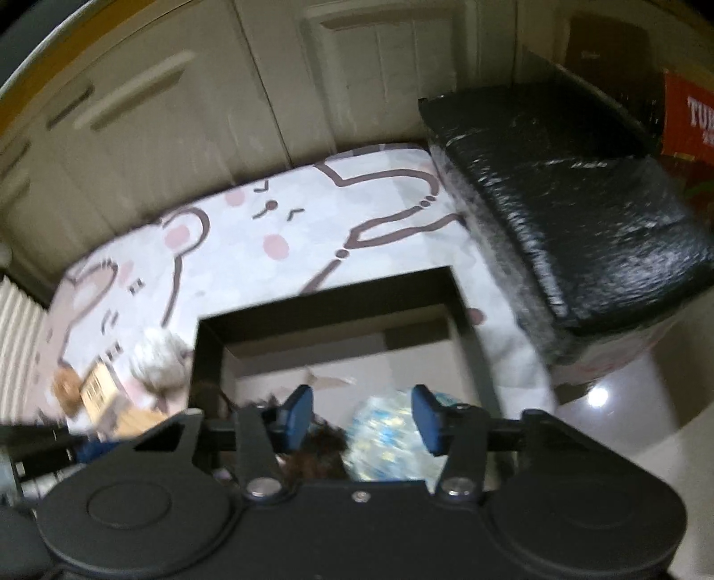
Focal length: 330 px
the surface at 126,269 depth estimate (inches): 17.2
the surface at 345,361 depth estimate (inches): 11.3
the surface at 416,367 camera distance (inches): 10.6
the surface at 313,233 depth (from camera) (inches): 15.0
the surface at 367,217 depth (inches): 15.0
